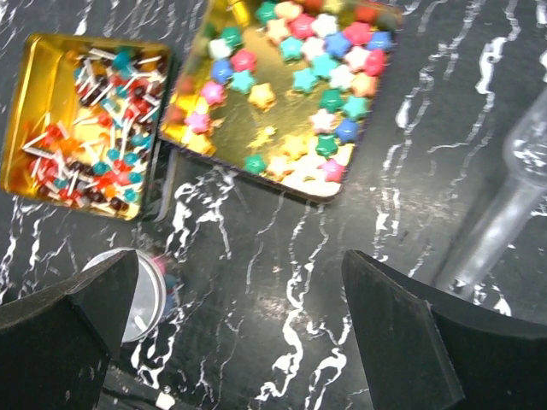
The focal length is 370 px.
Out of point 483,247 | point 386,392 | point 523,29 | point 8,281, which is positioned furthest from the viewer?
point 8,281

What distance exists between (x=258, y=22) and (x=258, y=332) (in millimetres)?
310

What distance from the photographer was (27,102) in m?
0.375

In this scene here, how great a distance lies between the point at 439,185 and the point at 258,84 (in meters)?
0.196

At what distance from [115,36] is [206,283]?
294 mm

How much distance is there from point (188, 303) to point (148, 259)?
0.079 metres

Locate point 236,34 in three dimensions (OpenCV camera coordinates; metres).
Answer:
(-0.038, -0.169, 0.367)

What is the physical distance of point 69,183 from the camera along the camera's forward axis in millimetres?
386

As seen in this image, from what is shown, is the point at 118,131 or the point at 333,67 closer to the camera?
the point at 333,67

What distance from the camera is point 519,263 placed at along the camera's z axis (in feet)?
1.096

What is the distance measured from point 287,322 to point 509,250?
20.7 cm

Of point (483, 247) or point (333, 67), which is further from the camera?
point (333, 67)

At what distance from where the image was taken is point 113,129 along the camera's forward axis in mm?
390

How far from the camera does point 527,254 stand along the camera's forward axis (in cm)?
33.3

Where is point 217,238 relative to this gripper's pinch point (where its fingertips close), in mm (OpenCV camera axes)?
(-44, 14, 227)

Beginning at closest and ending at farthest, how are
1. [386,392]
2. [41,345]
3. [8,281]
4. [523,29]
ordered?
[41,345] → [386,392] → [523,29] → [8,281]

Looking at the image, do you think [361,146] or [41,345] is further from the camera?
[361,146]

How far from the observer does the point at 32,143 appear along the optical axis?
386 millimetres

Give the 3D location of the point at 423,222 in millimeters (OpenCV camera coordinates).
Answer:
(135, 16, 347)

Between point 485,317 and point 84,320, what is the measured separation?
0.317 feet

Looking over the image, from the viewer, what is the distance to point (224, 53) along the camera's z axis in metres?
0.364

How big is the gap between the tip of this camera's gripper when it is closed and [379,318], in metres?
0.060

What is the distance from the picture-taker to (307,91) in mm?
356

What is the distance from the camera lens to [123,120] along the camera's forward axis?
1.257ft

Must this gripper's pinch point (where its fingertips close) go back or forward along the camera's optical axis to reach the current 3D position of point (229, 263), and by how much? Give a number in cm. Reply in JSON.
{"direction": "forward", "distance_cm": 22.4}

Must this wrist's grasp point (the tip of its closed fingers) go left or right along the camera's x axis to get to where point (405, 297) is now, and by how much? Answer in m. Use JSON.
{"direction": "right", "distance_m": 0.047}

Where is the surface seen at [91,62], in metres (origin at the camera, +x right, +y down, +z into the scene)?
(-0.200, -0.156, 0.390)
